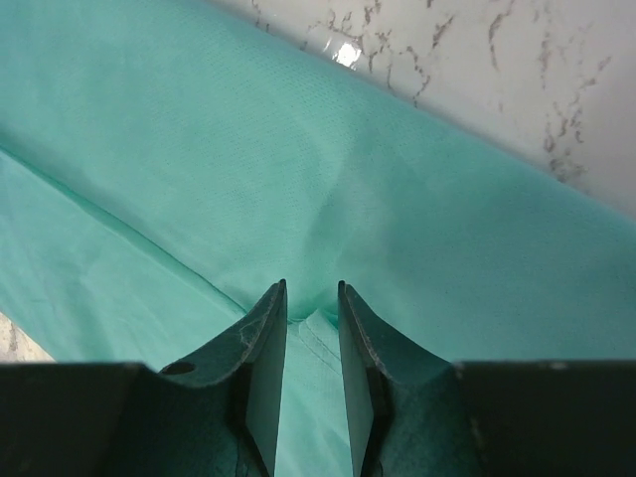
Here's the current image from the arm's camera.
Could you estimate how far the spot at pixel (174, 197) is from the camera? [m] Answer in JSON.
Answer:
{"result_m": 0.202}
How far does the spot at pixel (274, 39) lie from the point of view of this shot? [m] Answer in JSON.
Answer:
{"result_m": 0.147}
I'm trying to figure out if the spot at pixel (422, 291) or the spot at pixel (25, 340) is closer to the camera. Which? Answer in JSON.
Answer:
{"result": "spot at pixel (422, 291)"}
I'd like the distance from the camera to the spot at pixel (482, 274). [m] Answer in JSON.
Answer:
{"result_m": 0.144}
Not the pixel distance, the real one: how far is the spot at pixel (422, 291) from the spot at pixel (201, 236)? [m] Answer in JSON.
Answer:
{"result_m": 0.116}
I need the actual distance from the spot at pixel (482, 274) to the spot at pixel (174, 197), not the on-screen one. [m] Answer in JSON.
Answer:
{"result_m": 0.151}
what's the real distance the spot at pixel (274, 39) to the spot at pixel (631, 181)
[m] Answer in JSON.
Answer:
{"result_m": 0.129}
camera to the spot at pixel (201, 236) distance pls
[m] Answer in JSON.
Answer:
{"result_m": 0.204}
